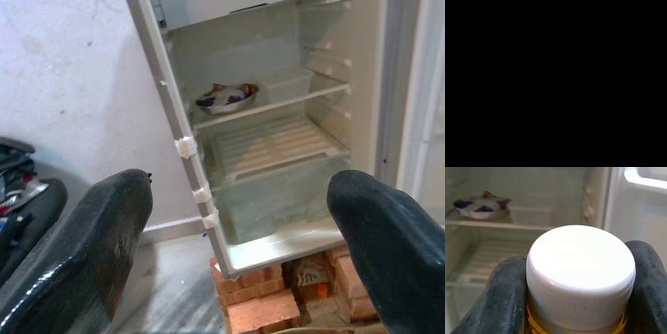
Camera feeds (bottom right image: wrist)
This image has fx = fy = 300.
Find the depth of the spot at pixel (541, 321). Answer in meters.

0.08 m, roughly.

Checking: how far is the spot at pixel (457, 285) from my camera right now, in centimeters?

The depth is 81 cm.

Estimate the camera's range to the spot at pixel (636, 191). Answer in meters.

Its depth is about 0.46 m.

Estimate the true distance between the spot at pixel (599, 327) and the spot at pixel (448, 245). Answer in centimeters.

I get 80 cm.

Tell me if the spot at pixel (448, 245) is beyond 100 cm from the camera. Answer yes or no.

no

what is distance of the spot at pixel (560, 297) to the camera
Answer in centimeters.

Around 7 cm.

